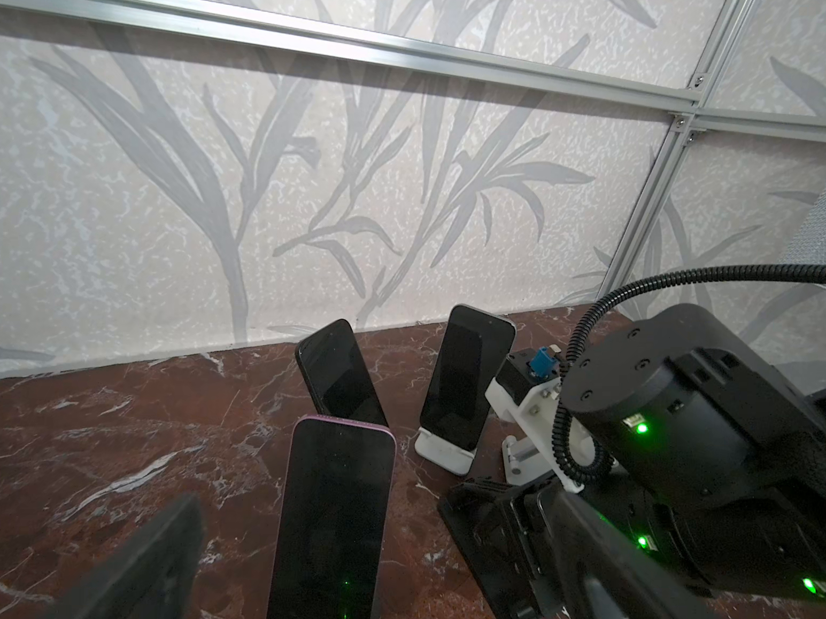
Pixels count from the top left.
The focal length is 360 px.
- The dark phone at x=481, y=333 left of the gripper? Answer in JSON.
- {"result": false}
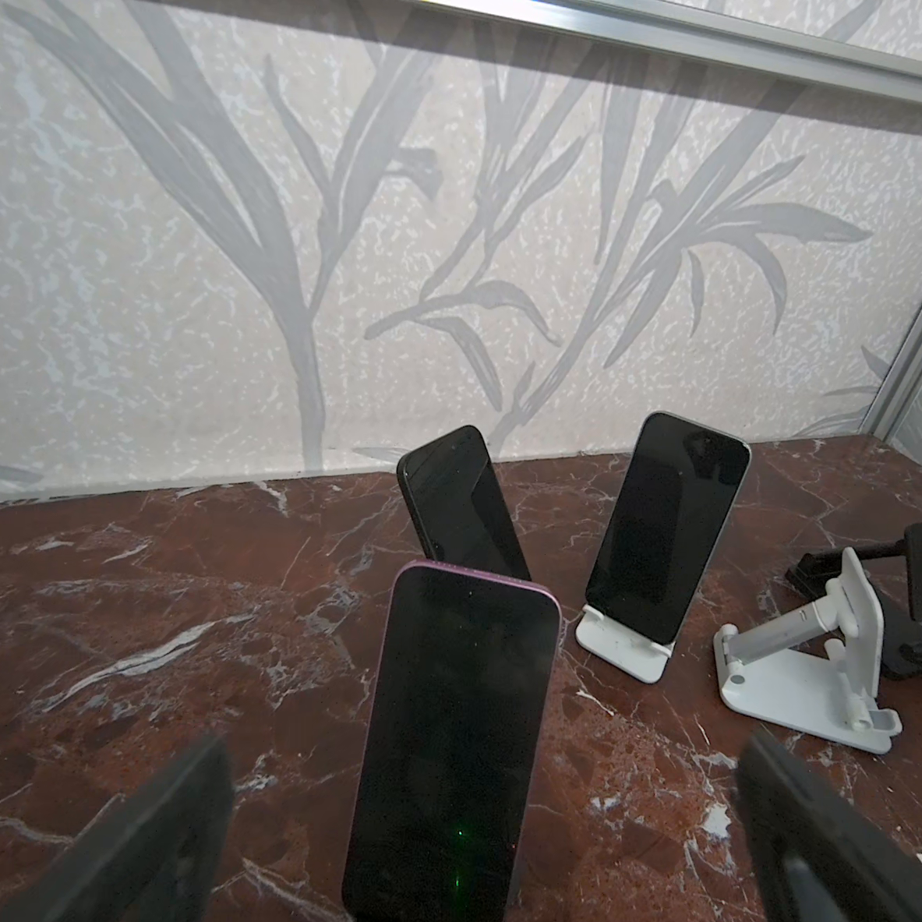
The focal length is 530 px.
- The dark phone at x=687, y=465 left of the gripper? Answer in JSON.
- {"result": false}
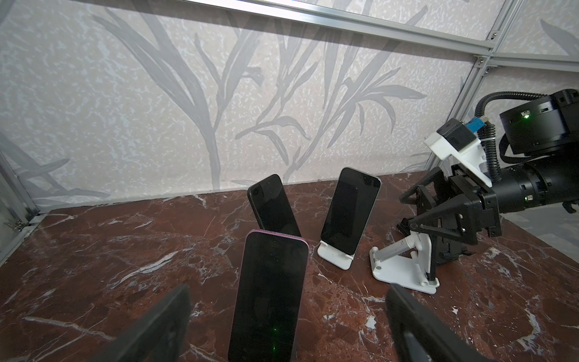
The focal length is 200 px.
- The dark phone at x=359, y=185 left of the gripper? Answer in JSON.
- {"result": false}
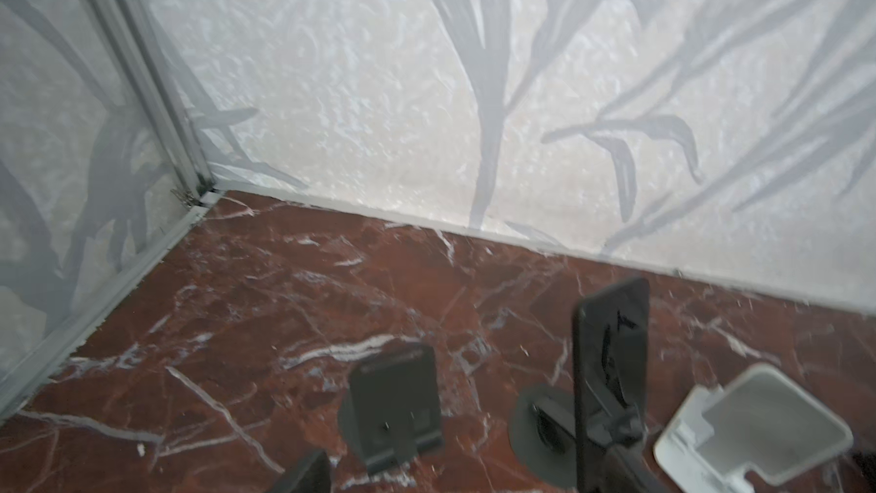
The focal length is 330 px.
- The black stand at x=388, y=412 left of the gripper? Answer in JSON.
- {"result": true}
